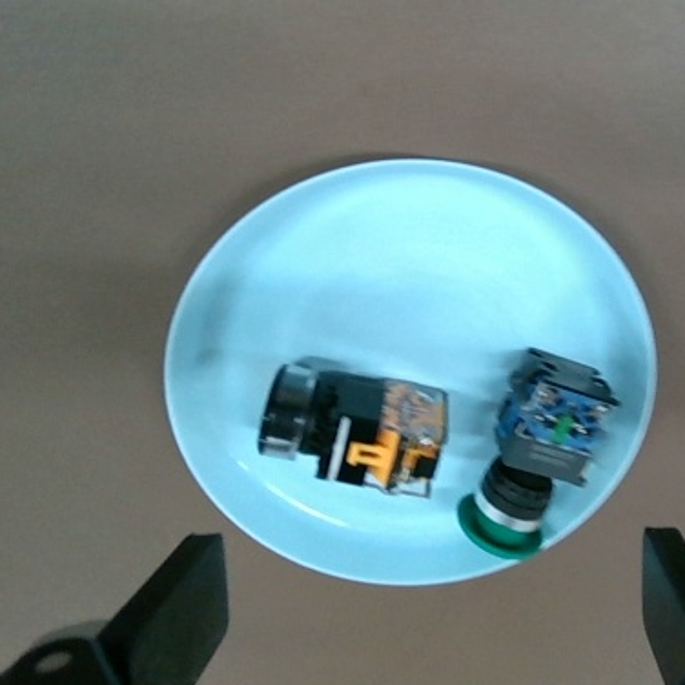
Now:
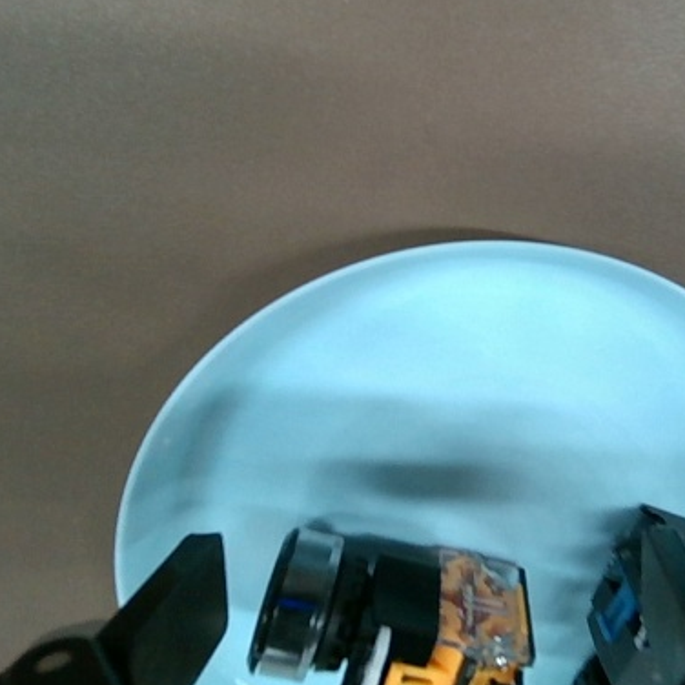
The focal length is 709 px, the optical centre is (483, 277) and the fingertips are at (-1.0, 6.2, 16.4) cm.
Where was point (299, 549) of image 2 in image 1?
[286, 376]
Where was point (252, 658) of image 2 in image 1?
[259, 443]
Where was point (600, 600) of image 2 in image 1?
[500, 414]
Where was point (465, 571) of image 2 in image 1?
[404, 392]
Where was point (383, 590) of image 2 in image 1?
[344, 398]
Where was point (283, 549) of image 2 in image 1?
[275, 377]
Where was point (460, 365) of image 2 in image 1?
[395, 249]
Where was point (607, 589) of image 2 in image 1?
[504, 406]
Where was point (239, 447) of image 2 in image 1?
[243, 312]
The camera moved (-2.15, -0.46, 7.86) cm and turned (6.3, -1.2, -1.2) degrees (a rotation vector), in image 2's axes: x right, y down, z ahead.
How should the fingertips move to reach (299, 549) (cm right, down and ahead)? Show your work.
Same point in image 1: (286, 376)
Lens distortion: small
Corrected for the turn = (286, 376) rotated by (-6.3, 1.2, 1.2) degrees = (295, 452)
Disparity in y = 452 − 549 = -97 px
Pixels from centre = 452 − 277 = 175 px
Depth = (focal length × move down − pixels from centre × move ahead) / disparity = (709 × (-0.46) − 175 × 7.86) / (-97) = (-326.14 − 1375.5) / (-97) = -1701.64 / (-97) = 17.5 cm
Right of the camera = (x − centre x) × depth / focal length = (299 − 483) × 17.5 / 709 = -4.5 cm
Down from the camera = (y − centre y) × depth / focal length = (549 − 277) × 17.5 / 709 = 6.7 cm
Offset = (right, down, depth) − fingertips = (-4.5, 6.7, 17.5) − (-1.0, 6.2, 16.4) = (-3.5, 0.5, 1.1) cm
Between the fingers? maybe
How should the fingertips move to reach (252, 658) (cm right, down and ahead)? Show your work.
Same point in image 1: (259, 443)
Lens distortion: small
Corrected for the turn = (259, 443) rotated by (-6.3, 1.2, 1.2) degrees = (264, 522)
Disparity in y = 522 − 658 = -136 px
Pixels from centre = 522 − 277 = 245 px
Depth = (focal length × move down − pixels from centre × move ahead) / disparity = (709 × (-0.46) − 245 × 7.86) / (-136) = (-326.14 − 1925.7) / (-136) = -2251.84 / (-136) = 16.6 cm
Right of the camera = (x − centre x) × depth / focal length = (252 − 483) × 16.6 / 709 = -5.4 cm
Down from the camera = (y − centre y) × depth / focal length = (658 − 277) × 16.6 / 709 = 8.9 cm
Offset = (right, down, depth) − fingertips = (-5.4, 8.9, 16.6) − (-1.0, 6.2, 16.4) = (-4.4, 2.7, 0.2) cm
Between the fingers? no
